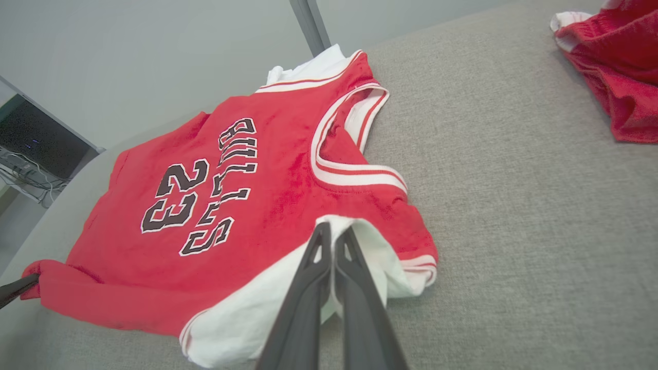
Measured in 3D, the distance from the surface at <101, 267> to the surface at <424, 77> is 15 inches.
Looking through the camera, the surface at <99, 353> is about 8 inches away.
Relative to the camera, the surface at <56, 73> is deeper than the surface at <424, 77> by 20 inches.
